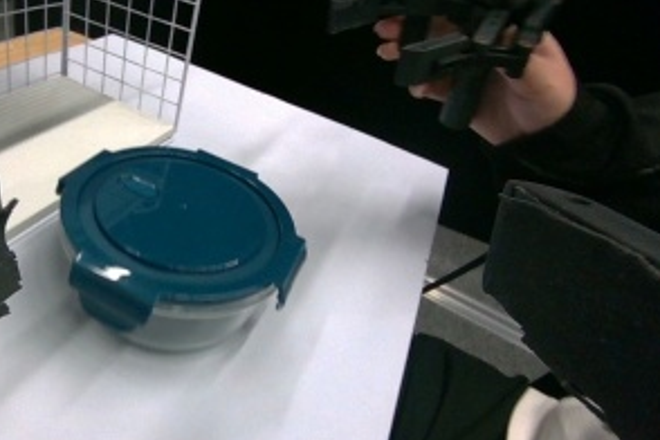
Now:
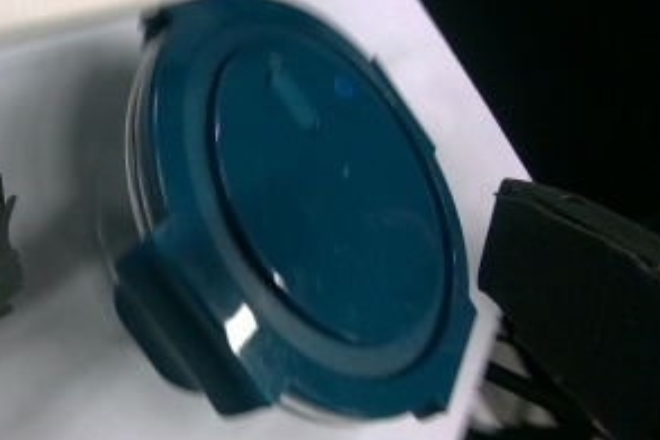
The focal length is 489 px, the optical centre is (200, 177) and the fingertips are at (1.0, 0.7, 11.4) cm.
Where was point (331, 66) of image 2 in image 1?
[165, 164]
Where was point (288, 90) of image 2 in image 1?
[137, 184]
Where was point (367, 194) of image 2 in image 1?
[201, 205]
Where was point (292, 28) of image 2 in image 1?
[136, 157]
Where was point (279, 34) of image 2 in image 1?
[127, 163]
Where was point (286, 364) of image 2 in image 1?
[161, 287]
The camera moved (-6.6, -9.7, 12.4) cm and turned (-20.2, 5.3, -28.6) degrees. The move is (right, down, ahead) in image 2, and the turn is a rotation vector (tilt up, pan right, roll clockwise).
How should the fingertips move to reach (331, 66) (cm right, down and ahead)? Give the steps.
In image 1: (165, 164)
Lens distortion: small
Corrected for the turn = (165, 164) rotated by (20.2, -5.3, 28.6) degrees = (173, -40)
Parallax in x = 173 − 331 = -158 px
Pixels from centre = 173 − 200 = -27 px
Depth = (focal length × move right − pixels from centre × move ahead) ÷ parallax = (489 × (-6.6) − (-27) × 12.4) ÷ (-158) = (-3227.4 − (-334.8)) ÷ (-158) = -2892.6 ÷ (-158) = 18.3 cm
Right of the camera = (x − centre x) × depth ÷ focal length = (331 − 200) × 18.3 ÷ 489 = 4.9 cm
Down from the camera = (y − centre y) × depth ÷ focal length = (66 − 177) × 18.3 ÷ 489 = -4.2 cm
Offset = (right, down, depth) − fingertips = (4.9, -4.2, 18.3) − (1.0, 0.7, 11.4) = (3.9, -4.9, 6.9) cm
Between the fingers? no
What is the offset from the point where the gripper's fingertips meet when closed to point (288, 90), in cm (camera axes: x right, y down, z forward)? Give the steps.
In image 1: (137, 184)
Lens distortion: small
Corrected for the turn = (137, 184) rotated by (20.2, -5.3, 28.6) degrees = (135, -36)
Parallax in x = 135 − 288 = -153 px
Pixels from centre = 135 − 200 = -65 px
Depth = (focal length × move right − pixels from centre × move ahead) ÷ parallax = (489 × (-6.6) − (-65) × 12.4) ÷ (-153) = (-3227.4 − (-806)) ÷ (-153) = -2421.4 ÷ (-153) = 15.8 cm
Right of the camera = (x − centre x) × depth ÷ focal length = (288 − 200) × 15.8 ÷ 489 = 2.8 cm
Down from the camera = (y − centre y) × depth ÷ focal length = (90 − 177) × 15.8 ÷ 489 = -2.8 cm
Offset = (right, down, depth) − fingertips = (2.8, -2.8, 15.8) − (1.0, 0.7, 11.4) = (1.8, -3.5, 4.4) cm
Between the fingers? no
